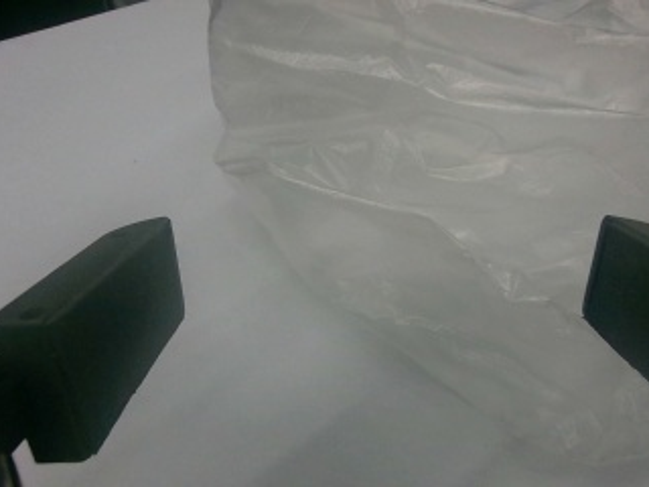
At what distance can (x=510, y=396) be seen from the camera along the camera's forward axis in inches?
4.52

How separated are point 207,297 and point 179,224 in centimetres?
4.4

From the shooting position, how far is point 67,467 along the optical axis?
124 mm

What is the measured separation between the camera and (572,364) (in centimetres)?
10.7

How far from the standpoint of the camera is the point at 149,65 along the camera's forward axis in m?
0.303

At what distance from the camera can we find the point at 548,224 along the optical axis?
0.370ft

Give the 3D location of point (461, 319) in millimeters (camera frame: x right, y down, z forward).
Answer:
(34, 19, 108)

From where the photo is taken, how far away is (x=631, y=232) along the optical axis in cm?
7.7

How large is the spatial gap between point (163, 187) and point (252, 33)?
0.102 metres

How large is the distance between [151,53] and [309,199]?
0.254 m

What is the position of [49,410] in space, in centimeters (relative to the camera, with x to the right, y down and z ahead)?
(-3.9, 2.4, 6.4)

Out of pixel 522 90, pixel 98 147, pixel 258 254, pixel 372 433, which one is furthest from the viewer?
pixel 98 147

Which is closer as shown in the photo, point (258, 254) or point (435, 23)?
point (435, 23)

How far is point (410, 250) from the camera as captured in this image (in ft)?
0.374

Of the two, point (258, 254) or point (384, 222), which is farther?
point (258, 254)

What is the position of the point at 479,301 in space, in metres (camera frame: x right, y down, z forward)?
(0.037, 0.014, 0.103)

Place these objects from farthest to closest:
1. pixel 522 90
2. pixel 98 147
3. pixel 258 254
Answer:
pixel 98 147, pixel 258 254, pixel 522 90

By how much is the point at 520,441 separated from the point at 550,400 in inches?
0.60

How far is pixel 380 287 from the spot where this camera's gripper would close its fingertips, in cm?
1.6

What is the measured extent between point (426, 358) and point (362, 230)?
4.0 centimetres

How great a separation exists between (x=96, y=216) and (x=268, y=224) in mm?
100

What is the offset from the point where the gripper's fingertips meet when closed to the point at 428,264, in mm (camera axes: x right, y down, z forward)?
(10, 3, 1)

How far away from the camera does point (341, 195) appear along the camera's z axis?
0.394 feet

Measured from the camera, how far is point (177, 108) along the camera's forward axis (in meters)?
0.260

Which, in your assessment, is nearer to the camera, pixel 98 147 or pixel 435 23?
pixel 435 23

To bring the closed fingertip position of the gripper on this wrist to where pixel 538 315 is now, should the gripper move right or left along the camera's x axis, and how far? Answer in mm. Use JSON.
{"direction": "right", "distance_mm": 31}

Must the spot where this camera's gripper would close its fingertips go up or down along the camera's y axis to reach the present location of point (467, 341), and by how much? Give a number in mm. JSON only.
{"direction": "down", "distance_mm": 23}
